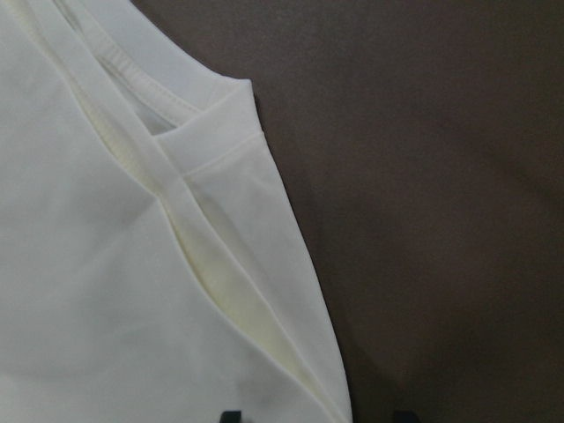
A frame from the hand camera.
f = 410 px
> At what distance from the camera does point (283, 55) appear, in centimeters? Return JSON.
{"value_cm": 16.9}
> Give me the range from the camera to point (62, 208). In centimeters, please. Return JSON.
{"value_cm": 18.2}
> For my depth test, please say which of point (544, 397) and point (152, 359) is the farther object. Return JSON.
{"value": "point (152, 359)"}
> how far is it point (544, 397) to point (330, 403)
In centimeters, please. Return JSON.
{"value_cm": 7.4}
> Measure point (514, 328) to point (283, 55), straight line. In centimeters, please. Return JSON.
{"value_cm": 13.6}
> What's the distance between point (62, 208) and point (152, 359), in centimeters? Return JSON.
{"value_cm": 7.8}
